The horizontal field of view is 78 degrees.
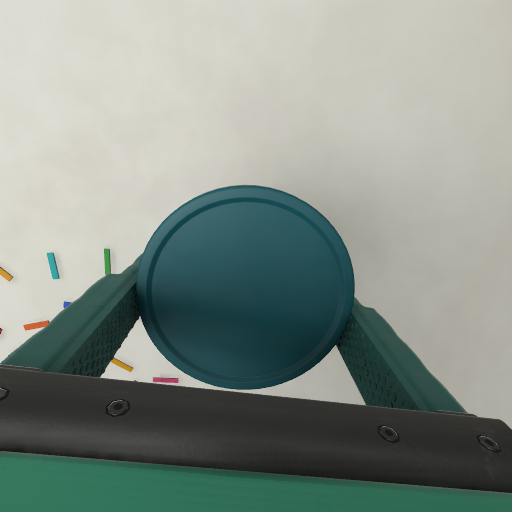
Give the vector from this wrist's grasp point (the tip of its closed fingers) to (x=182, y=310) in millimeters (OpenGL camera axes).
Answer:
(-26, -10, 55)

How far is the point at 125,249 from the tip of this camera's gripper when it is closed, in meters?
0.202

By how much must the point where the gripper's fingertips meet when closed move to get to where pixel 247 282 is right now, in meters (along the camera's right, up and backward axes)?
(0.005, 0.004, 0.057)

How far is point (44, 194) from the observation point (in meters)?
0.335

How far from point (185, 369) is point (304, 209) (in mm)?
98

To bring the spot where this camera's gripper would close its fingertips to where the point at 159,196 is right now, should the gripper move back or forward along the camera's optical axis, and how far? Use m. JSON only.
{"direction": "forward", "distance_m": 0.133}

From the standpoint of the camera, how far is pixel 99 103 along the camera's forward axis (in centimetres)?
31.4

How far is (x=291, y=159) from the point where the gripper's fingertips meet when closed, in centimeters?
18.1

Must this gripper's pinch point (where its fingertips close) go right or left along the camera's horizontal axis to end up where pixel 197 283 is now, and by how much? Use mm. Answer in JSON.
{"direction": "left", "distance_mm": 19}

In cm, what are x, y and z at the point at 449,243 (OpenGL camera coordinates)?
(22.5, 1.5, -36.9)

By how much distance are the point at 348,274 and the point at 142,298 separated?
98 millimetres

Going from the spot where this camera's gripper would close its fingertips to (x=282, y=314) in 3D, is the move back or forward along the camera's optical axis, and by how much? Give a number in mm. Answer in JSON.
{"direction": "back", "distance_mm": 52}

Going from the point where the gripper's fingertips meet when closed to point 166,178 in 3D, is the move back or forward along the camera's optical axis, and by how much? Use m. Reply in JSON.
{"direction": "forward", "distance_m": 0.128}

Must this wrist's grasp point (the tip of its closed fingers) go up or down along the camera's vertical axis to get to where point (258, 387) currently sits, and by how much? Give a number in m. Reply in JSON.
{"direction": "down", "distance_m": 0.052}

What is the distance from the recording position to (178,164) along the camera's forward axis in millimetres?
332

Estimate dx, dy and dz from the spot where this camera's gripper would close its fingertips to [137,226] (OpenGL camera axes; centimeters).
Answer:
(-12.1, 4.9, -14.1)

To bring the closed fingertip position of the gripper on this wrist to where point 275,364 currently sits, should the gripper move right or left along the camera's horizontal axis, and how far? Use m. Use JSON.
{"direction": "right", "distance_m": 0.019}

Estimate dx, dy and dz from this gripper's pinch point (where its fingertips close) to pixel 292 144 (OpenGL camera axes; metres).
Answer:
(0.047, 0.133, -0.124)

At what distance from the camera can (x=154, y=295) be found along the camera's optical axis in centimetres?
15.0

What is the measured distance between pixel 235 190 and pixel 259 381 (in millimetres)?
97
